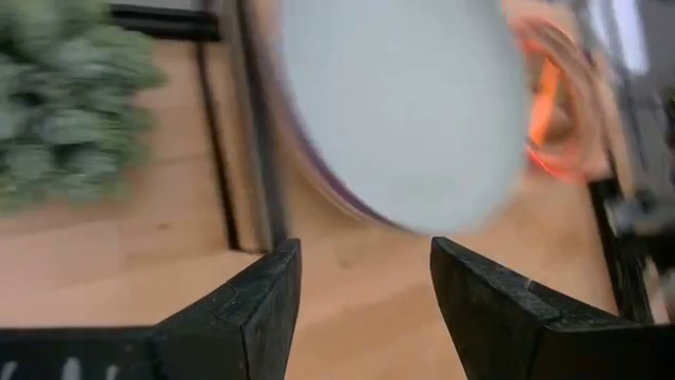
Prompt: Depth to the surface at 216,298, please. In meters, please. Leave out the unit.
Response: 0.065

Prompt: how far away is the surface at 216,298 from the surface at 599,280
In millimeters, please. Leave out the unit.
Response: 710

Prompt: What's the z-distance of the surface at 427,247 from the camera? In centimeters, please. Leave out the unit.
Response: 42.4

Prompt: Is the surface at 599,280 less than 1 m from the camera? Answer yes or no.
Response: Yes

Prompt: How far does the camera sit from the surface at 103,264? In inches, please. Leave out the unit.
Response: 10.8

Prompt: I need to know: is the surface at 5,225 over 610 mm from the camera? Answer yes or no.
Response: No

